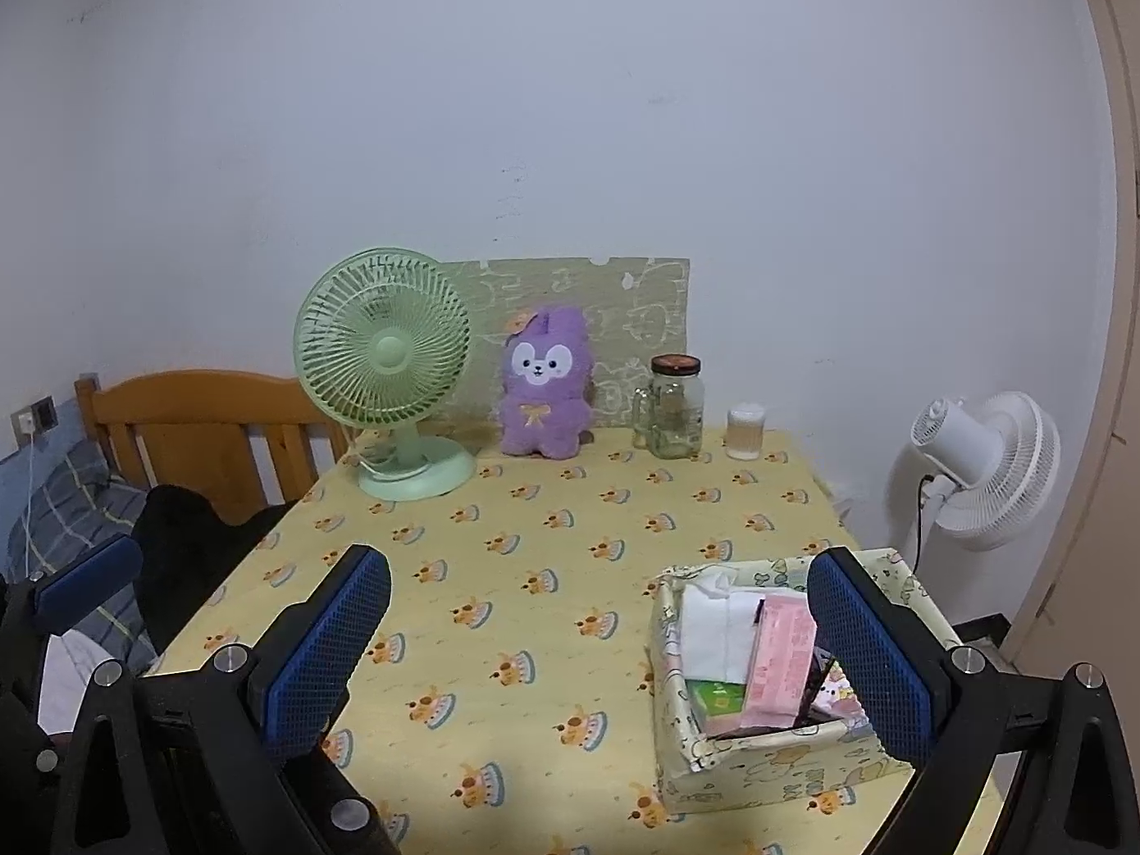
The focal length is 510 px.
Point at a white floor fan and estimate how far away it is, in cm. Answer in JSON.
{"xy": [982, 470], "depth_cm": 65.2}
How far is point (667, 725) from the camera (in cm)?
24.7
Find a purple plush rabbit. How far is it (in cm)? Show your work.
Location: (542, 394)
Edge pixels: (543, 457), (548, 308)
Apparent size = sqrt((548 - 543)^2 + (457 - 308)^2) = 149 px
Real size ≈ 22.7 cm
Depth = focal length * real size / apparent size = 510 * 22.7 / 149 = 77.7 cm
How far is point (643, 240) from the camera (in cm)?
74.9
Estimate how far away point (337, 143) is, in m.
0.684
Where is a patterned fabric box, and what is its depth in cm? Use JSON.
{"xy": [773, 753], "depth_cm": 20.5}
